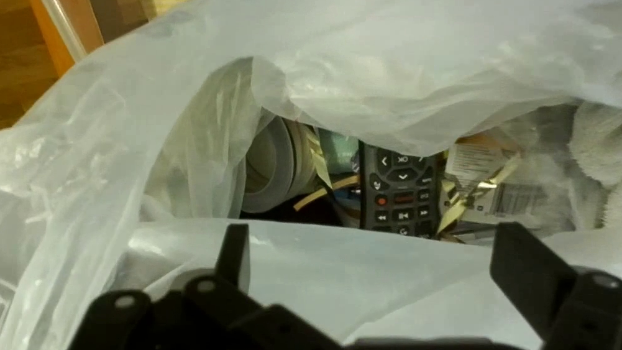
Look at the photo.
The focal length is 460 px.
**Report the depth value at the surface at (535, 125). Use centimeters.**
around 24.1 cm

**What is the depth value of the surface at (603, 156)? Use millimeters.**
around 235 mm

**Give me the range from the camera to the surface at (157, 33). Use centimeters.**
around 14.2 cm

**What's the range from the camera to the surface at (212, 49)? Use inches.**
around 5.3 in

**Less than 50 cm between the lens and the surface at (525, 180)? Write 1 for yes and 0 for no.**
1

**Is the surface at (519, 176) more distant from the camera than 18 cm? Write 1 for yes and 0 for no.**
1

